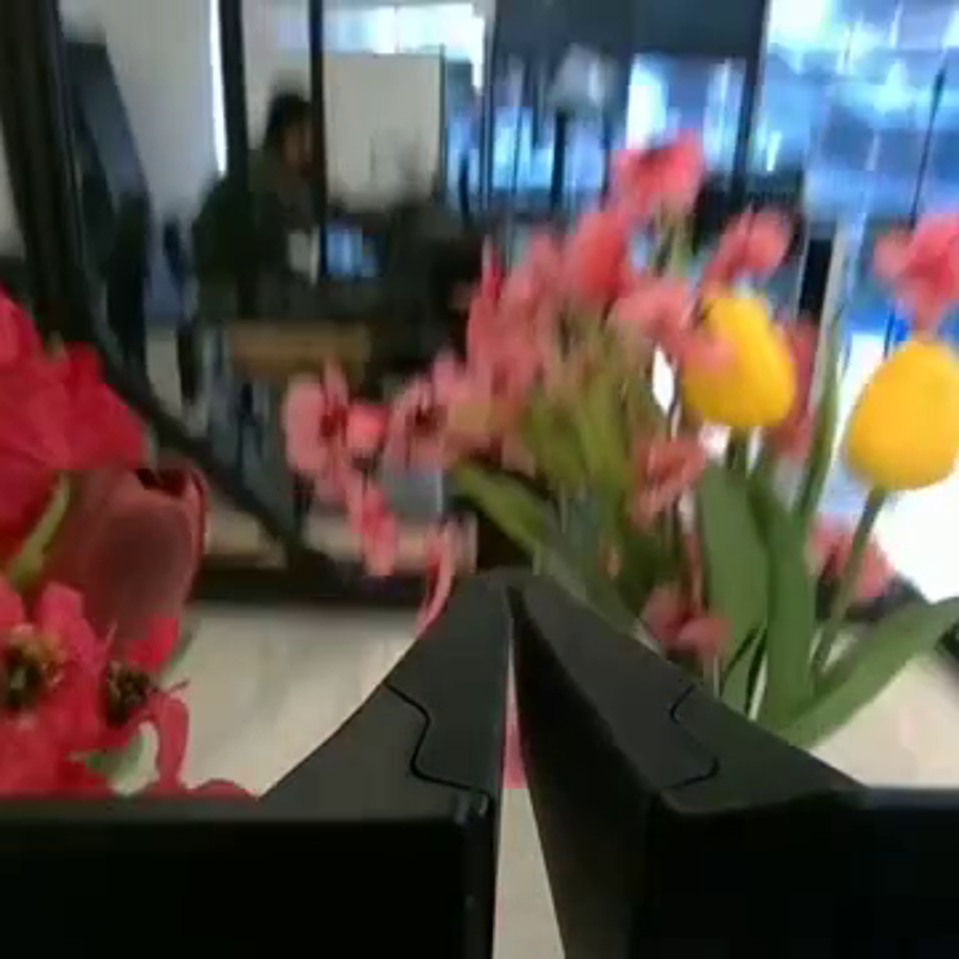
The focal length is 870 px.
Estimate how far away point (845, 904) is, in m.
0.04
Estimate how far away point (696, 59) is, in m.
4.11
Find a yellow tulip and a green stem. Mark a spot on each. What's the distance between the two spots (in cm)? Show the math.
Yellow tulip: pixel (912, 411), depth ≈ 24.6 cm
Green stem: pixel (877, 494), depth ≈ 26.0 cm
Difference across the image ≈ 2.4 cm
Depth difference = 26.0 - 24.6 = 1.4 cm
Straight-line distance = √(difference across the image² + depth difference²) = √(2.4² + 1.4²) = 2.8 cm
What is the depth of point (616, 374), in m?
0.27
